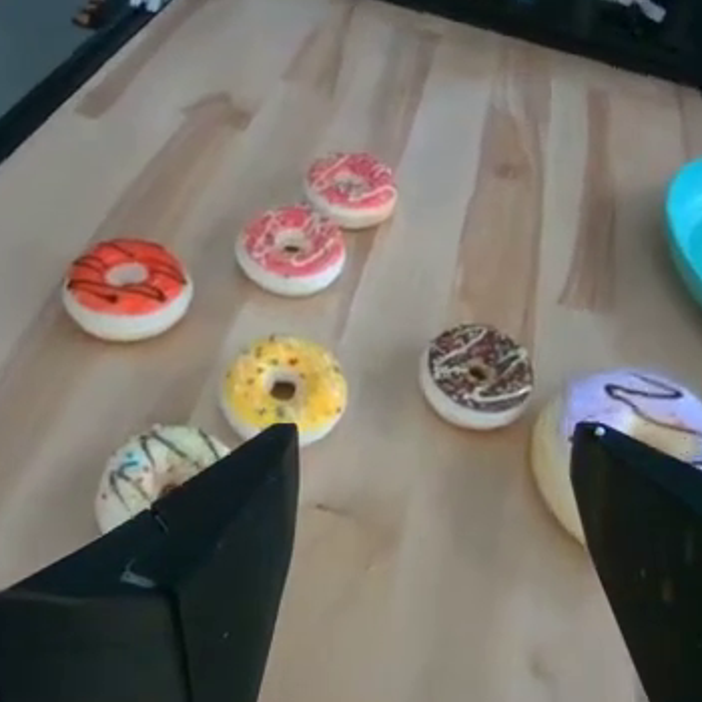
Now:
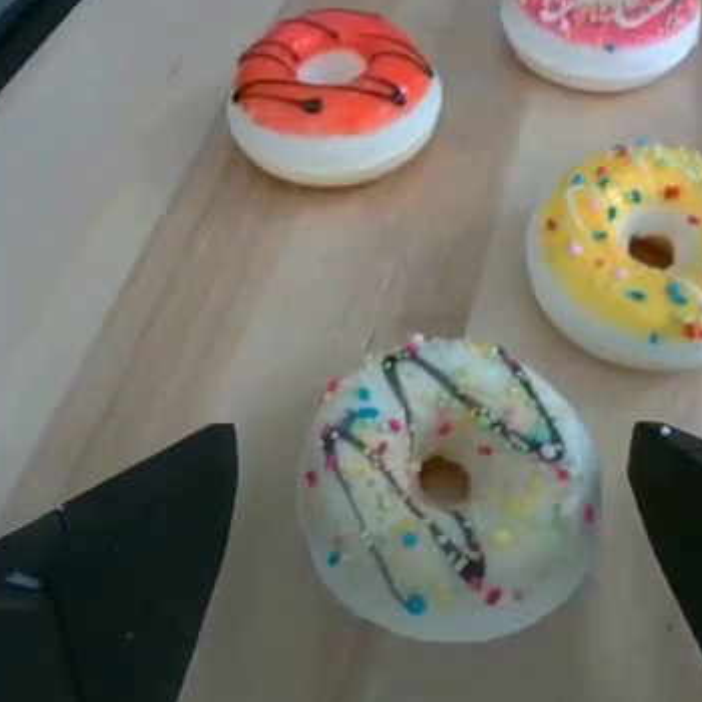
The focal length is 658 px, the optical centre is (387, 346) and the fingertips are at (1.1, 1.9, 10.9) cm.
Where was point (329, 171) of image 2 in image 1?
[119, 333]
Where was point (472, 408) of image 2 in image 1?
[183, 457]
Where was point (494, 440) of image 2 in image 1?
[193, 472]
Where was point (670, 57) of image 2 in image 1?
[323, 282]
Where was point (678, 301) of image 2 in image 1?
[280, 415]
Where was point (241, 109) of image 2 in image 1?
[71, 293]
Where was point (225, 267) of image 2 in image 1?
[52, 382]
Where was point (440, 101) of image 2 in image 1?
[190, 296]
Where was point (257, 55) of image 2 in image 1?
[83, 264]
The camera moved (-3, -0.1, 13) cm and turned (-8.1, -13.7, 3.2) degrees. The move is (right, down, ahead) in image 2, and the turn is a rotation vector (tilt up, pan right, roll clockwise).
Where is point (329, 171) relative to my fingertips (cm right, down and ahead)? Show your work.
In image 1: (119, 333)
Lens distortion: small
Corrected for the turn = (119, 333) rotated by (8.1, 13.7, -3.2) degrees = (285, 253)
Shift in y = 253 - 171 = 82 px
Pixels from centre = 253 - 346 = -93 px
Depth = (focal length * move down - pixels from centre * move ahead) / shift = (658 * (-0.1) - (-93) * 13) / 82 = (-65.8 - (-1209)) / 82 = 1143.2 / 82 = 13.9 cm
Right of the camera = (x - centre x) * depth / focal length = (329 - 387) * 13.9 / 658 = -1.2 cm
Down from the camera = (y - centre y) * depth / focal length = (171 - 346) * 13.9 / 658 = -3.7 cm
Offset = (right, down, depth) - fingertips = (-1.2, -3.7, 13.9) - (1.1, 1.9, 10.9) = (-2.3, -5.6, 3.0) cm
Between the fingers? no
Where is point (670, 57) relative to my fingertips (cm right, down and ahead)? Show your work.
In image 1: (323, 282)
Lens distortion: small
Corrected for the turn = (323, 282) rotated by (8.1, 13.7, -3.2) degrees = (475, 185)
Shift in x = 475 - 670 = -195 px
Pixels from centre = 475 - 387 = 88 px
Depth = (focal length * move right - pixels from centre * move ahead) / shift = (658 * (-3) - 88 * 13) / (-195) = (-1974 - 1144) / (-195) = -3118 / (-195) = 16.0 cm
Right of the camera = (x - centre x) * depth / focal length = (670 - 387) * 16.0 / 658 = 6.9 cm
Down from the camera = (y - centre y) * depth / focal length = (57 - 346) * 16.0 / 658 = -7.0 cm
Offset = (right, down, depth) - fingertips = (6.9, -7.0, 16.0) - (1.1, 1.9, 10.9) = (5.8, -8.9, 5.1) cm
Between the fingers? no
